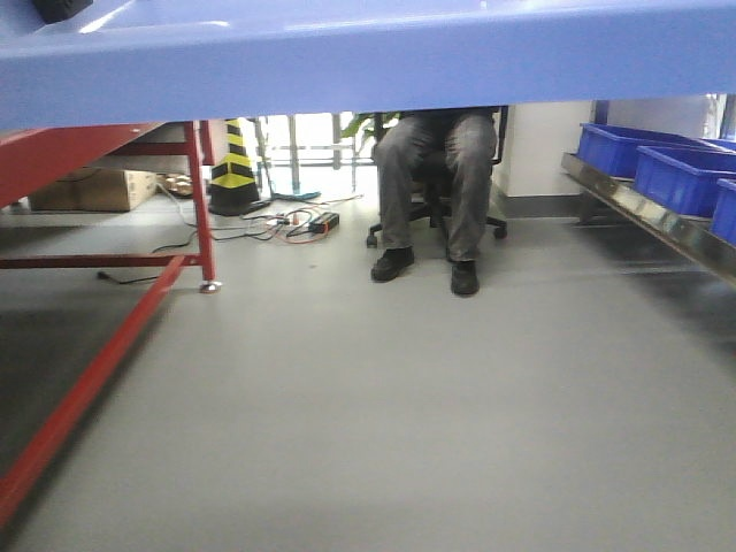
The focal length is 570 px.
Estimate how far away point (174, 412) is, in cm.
151.7
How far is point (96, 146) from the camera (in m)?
1.202
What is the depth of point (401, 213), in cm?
223.6
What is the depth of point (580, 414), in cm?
147.6
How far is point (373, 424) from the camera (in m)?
1.470
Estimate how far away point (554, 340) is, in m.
1.785
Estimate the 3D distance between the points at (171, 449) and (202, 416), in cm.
11.6
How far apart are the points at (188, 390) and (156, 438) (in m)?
0.206
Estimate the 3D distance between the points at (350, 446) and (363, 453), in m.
0.050
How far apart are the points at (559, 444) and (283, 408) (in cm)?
71.4
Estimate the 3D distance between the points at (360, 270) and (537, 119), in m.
1.158
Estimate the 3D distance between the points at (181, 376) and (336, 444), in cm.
56.1
